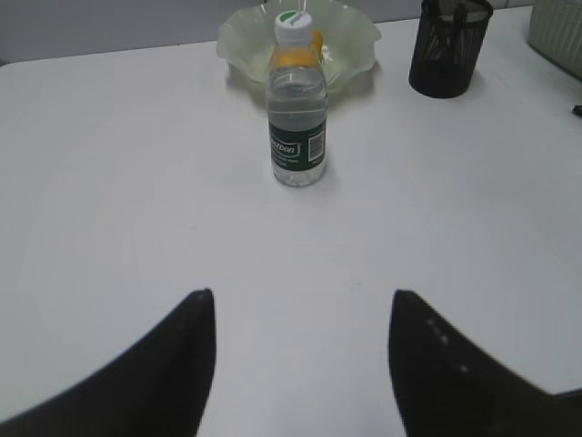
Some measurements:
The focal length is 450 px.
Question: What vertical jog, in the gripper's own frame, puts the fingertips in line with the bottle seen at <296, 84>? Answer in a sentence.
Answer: In the gripper's frame, the vertical correction needed to align with the bottle seen at <296, 84> is 2.9 centimetres up.

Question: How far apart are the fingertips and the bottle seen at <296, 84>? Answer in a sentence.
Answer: The bottle seen at <296, 84> is located 30.6 centimetres from the end effector's fingertips.

